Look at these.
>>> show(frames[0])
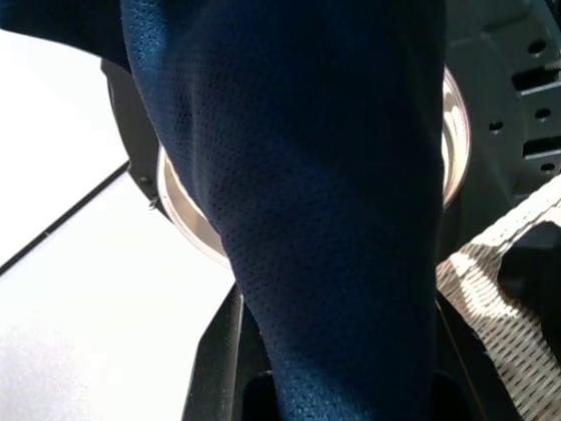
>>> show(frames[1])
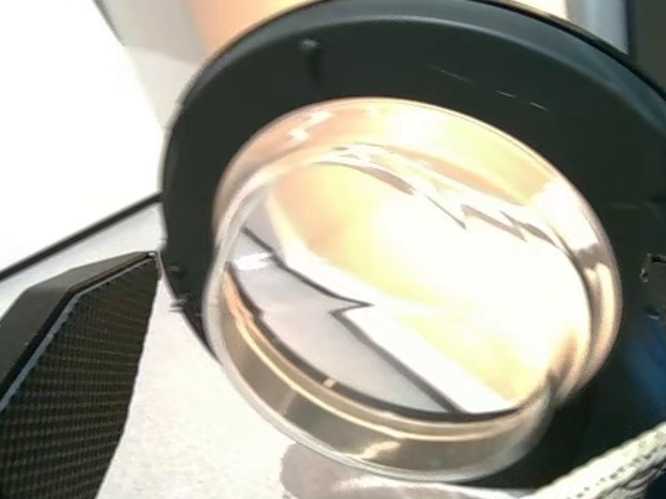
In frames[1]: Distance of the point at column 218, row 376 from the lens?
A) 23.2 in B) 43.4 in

B)

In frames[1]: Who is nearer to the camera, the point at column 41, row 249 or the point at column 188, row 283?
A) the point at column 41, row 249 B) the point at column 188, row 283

B)

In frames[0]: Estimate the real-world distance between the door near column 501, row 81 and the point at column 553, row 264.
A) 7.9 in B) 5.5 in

B)

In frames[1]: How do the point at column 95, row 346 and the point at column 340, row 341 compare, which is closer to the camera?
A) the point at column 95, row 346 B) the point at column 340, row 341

A)

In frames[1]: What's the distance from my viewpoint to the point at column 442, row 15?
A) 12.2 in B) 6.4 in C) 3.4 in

A)

